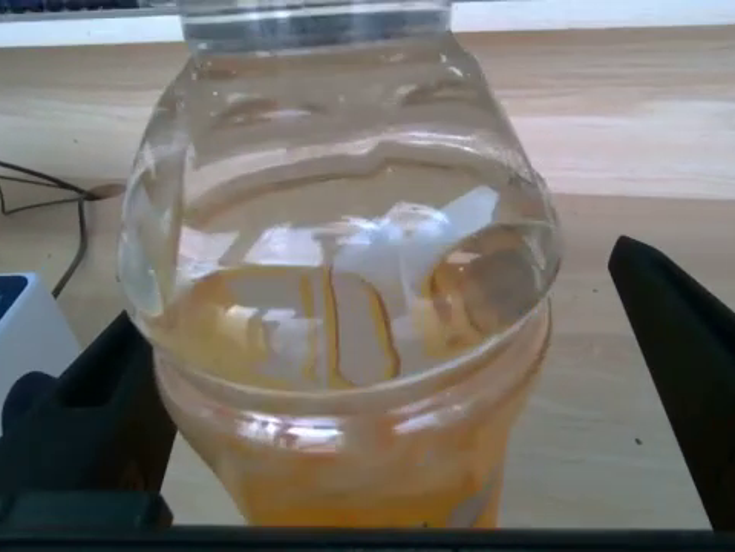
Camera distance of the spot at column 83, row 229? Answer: The depth is 48.0 centimeters.
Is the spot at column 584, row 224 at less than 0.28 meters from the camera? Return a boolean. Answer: False
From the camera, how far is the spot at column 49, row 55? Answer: 53.0 centimeters.
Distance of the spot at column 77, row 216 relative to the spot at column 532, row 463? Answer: Somewhere around 48.9 centimeters.
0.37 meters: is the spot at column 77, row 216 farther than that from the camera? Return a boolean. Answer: True
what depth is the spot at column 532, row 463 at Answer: About 21.3 centimeters from the camera.
